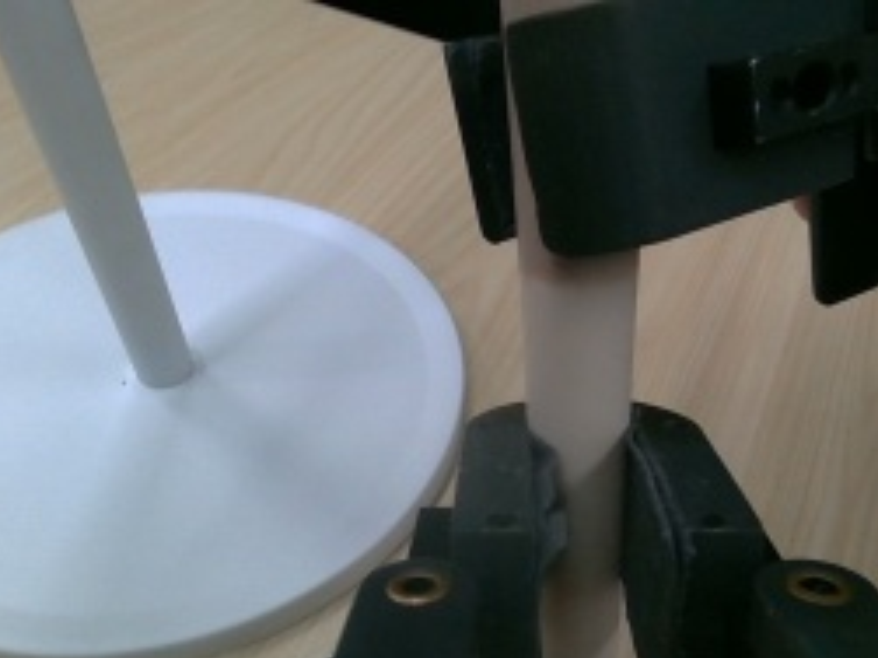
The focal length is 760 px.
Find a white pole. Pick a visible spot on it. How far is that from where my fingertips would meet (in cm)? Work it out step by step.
Where the fingertips would meet: pixel (572, 463), depth: about 11.2 cm
White pole: pixel (152, 327), depth: about 23.7 cm
Ahead = object depth - fingertip depth = 23.7 - 11.2 = 12.5 cm
Right of the fingertips: about -12.0 cm
Down from the fingertips: about -3.5 cm
Distance = sqrt(ahead^2 + right^2 + down^2) = sqrt(12.5^2 + (-12.0)^2 + (-3.5)^2) = 17.7 cm
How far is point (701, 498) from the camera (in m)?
0.081
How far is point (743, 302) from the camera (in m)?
0.333
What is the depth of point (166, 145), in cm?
35.7
